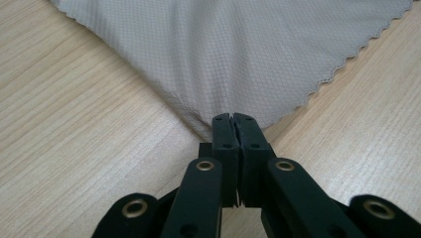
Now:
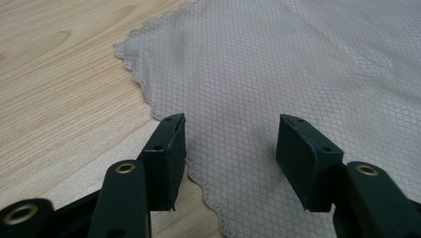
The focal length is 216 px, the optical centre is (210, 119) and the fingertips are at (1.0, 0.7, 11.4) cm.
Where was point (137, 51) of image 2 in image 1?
out of view
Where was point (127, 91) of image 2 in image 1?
[53, 22]
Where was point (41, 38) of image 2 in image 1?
out of view
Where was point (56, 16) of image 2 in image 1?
out of view
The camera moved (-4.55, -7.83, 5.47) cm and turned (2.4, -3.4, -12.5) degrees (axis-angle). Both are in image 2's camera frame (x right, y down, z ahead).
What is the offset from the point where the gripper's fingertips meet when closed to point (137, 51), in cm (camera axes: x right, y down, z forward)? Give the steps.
Match in image 1: out of view, so can't triangulate
Estimated depth ~ 14.3 cm
Right of the camera = (x - centre x) * depth / focal length = (137 - 210) * 14.3 / 216 = -4.8 cm
Down from the camera = (y - centre y) * depth / focal length = (51 - 119) * 14.3 / 216 = -4.5 cm
Offset = (right, down, depth) - fingertips = (-4.8, -4.5, 14.3) - (1.0, 0.7, 11.4) = (-5.8, -5.2, 2.9) cm
Would the fingertips close on that exact spot? no
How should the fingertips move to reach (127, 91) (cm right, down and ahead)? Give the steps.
Match in image 1: (53, 22)
Lens distortion: small
Without the rotation = (53, 22) rotated by (-2.4, 3.4, 12.5) degrees = (97, 8)
Disparity in y = 8 - 91 = -83 px
Pixels from centre = 8 - 119 = -111 px
Depth = (focal length * move down - pixels from centre * move ahead) / disparity = (216 * (-7.83) - (-111) * 5.47) / (-83) = (-1691.28 - (-607.17)) / (-83) = -1084.11 / (-83) = 13.1 cm
Right of the camera = (x - centre x) * depth / focal length = (127 - 210) * 13.1 / 216 = -5.0 cm
Down from the camera = (y - centre y) * depth / focal length = (91 - 119) * 13.1 / 216 = -1.7 cm
Offset = (right, down, depth) - fingertips = (-5.0, -1.7, 13.1) - (1.0, 0.7, 11.4) = (-6.0, -2.4, 1.7) cm
Would the fingertips close on that exact spot? no
